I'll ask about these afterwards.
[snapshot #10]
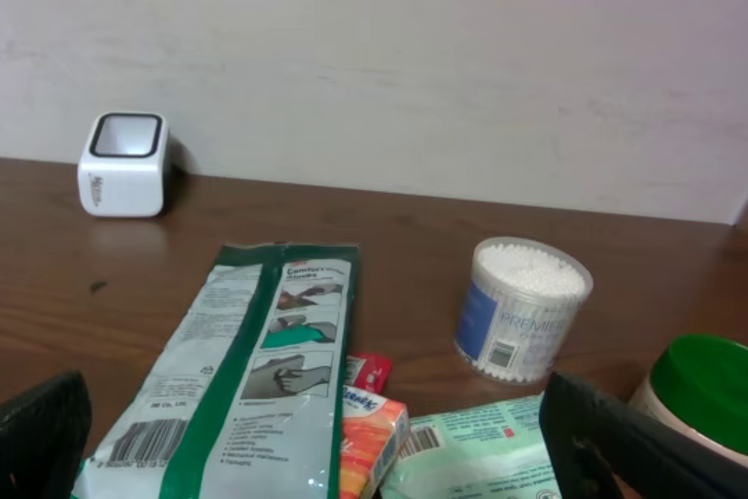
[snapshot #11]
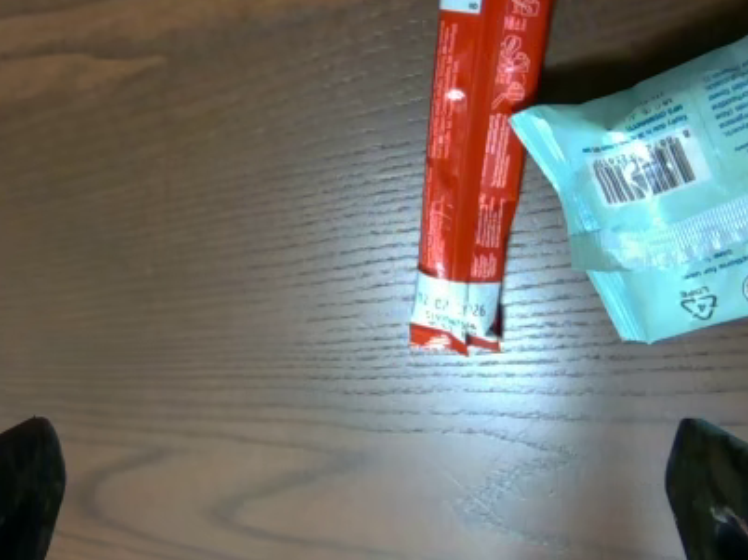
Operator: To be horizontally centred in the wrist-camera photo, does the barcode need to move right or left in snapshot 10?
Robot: Right.
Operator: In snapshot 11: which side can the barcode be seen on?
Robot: Right.
